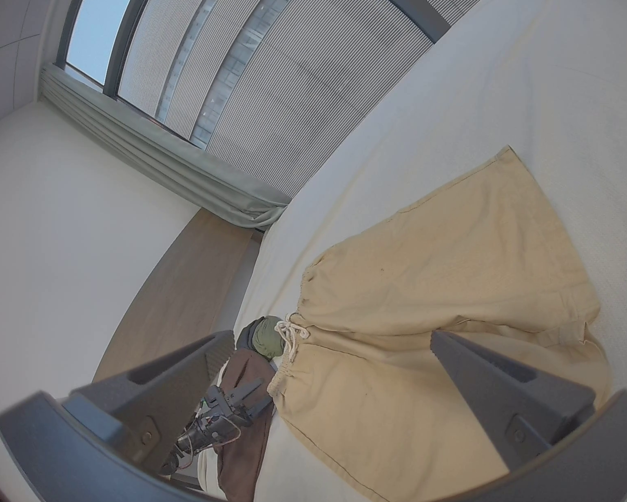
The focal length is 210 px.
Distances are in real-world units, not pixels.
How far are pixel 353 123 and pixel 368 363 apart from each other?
1184 mm

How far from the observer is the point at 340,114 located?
1028 millimetres

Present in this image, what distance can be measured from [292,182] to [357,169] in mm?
806

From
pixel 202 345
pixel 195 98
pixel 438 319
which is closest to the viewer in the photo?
pixel 202 345

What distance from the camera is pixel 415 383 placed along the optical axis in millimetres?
192

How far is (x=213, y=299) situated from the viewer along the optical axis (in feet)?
3.369

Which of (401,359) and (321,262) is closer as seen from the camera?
(401,359)

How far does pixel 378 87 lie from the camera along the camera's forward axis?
2.967ft

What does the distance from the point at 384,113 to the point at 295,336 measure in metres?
0.786

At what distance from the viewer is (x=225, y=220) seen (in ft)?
4.370

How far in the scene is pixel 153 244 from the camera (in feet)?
3.332

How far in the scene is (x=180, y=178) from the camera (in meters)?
1.132

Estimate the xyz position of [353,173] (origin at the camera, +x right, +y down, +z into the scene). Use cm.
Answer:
(12.5, -24.2, 62.3)

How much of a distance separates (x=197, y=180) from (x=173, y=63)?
0.742 m

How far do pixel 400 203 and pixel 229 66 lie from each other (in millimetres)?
1224

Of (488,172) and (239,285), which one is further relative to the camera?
(239,285)

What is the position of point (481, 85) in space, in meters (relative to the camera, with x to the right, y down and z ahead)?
(0.332, -0.322, 0.261)

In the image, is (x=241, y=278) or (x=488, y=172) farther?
(x=241, y=278)

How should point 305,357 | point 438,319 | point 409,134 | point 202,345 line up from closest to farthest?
1. point 202,345
2. point 438,319
3. point 305,357
4. point 409,134

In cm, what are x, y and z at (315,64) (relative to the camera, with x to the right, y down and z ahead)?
(-0.7, -95.8, 84.9)

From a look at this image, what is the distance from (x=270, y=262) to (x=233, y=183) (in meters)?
0.589

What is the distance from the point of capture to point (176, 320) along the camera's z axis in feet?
2.853

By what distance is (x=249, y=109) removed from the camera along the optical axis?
3.383 feet
